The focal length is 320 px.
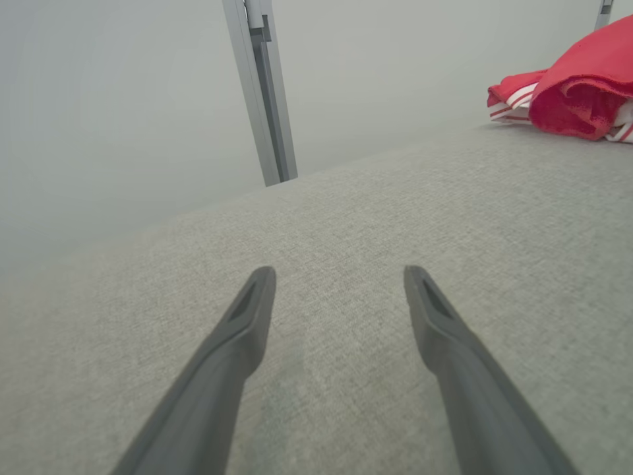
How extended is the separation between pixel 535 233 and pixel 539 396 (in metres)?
0.096

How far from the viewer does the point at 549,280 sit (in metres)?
0.129

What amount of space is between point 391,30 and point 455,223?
1.756 ft

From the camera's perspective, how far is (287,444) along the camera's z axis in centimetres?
9.4

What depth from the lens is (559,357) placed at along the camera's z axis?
10.0 cm

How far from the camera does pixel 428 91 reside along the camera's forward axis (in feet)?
2.161

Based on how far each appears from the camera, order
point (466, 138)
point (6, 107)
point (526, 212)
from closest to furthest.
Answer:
point (526, 212) < point (466, 138) < point (6, 107)

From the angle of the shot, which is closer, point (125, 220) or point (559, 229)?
point (559, 229)

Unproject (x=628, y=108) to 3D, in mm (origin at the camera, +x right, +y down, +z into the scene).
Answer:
(255, -107, 240)

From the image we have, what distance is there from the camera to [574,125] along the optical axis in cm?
27.0

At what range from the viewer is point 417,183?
0.764 feet

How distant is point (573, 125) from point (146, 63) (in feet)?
1.617

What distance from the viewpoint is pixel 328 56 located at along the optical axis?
546 millimetres

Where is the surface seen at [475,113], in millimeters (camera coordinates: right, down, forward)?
(374, -293, 740)

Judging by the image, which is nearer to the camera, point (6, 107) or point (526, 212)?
point (526, 212)

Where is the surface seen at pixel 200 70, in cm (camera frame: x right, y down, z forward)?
(-15.9, -23.1, 46.9)

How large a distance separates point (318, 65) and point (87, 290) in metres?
0.494

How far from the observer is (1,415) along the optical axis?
12.1cm

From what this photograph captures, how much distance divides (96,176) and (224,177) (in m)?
0.170

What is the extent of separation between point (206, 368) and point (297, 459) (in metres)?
0.046

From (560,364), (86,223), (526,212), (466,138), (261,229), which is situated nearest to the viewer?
(560,364)

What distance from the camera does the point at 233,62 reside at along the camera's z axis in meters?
0.486

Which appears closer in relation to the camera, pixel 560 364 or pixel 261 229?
pixel 560 364
